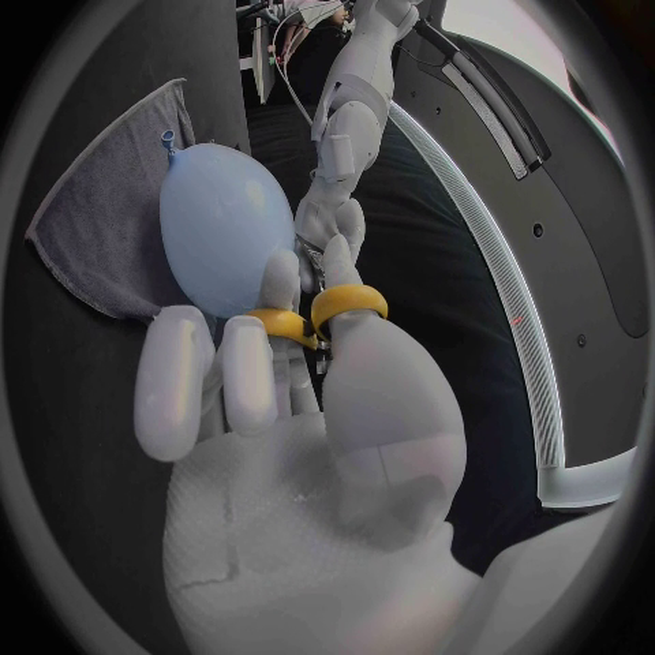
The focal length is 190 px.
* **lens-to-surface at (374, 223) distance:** 110 centimeters
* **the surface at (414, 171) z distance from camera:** 143 centimeters
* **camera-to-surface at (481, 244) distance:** 112 centimeters
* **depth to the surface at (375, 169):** 133 centimeters
